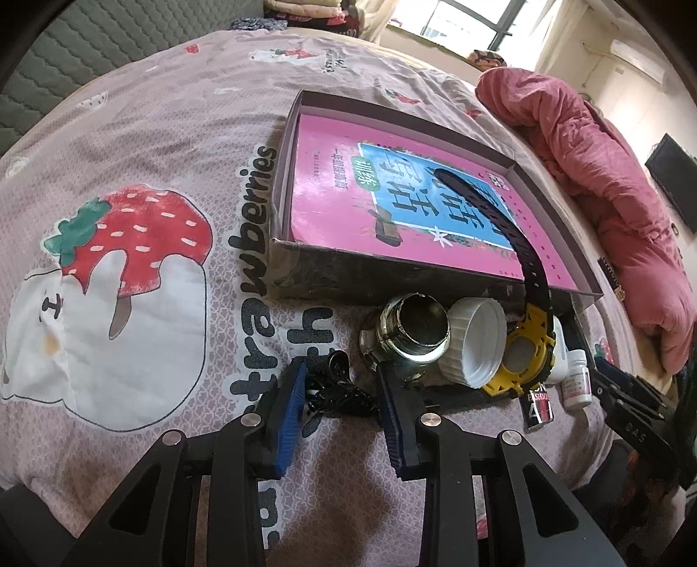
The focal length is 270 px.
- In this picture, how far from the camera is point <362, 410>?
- That's 4.3 in.
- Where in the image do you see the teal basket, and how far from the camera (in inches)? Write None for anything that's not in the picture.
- None
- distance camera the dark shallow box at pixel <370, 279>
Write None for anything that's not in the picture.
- Somewhere near 4.9 in.
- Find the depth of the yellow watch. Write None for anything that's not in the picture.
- Around 5.2 in.
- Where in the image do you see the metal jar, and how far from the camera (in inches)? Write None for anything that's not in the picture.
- <414, 327>, 4.5 in
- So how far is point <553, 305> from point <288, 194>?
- They're about 8.6 in apart.
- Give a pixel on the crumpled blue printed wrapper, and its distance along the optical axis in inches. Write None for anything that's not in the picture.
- None
